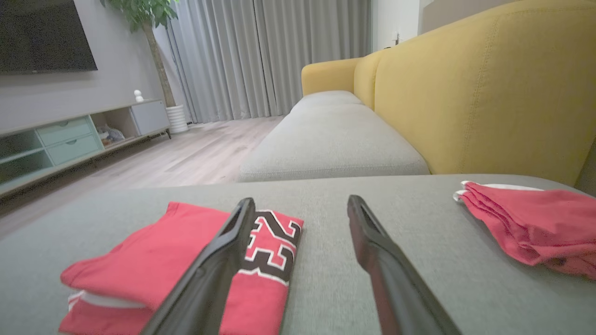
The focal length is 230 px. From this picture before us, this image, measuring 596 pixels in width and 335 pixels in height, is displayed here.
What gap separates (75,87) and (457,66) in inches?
117.10

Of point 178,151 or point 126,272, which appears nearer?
point 126,272

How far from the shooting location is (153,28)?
3009mm

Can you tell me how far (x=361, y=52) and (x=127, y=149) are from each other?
3.317 metres

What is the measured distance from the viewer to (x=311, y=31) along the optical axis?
3.200 metres

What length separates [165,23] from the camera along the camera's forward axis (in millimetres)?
2635

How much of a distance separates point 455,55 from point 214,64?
378.9cm

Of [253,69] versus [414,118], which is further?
[253,69]

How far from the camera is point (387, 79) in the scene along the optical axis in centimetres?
114.3

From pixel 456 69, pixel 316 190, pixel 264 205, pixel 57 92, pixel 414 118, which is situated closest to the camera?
pixel 264 205

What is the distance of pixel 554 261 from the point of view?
0.204 m

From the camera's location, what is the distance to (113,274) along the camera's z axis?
0.212 meters

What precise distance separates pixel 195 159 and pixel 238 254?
83.76 inches

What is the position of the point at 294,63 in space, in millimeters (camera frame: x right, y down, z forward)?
(-65, -1826, 3398)

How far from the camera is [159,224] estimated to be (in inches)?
11.81

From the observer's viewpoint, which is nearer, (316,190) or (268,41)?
(316,190)

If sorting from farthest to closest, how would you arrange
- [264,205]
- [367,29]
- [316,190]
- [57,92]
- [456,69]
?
1. [367,29]
2. [57,92]
3. [456,69]
4. [316,190]
5. [264,205]

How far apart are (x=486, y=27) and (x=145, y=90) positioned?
3.525m

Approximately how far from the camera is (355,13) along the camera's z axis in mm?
3046

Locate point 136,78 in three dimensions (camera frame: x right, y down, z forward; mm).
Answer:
(-2007, -1330, 2778)

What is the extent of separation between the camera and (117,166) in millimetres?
2091

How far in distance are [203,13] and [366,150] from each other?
3.865 m

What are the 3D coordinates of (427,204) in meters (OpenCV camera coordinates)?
(0.187, 0.026, 0.330)
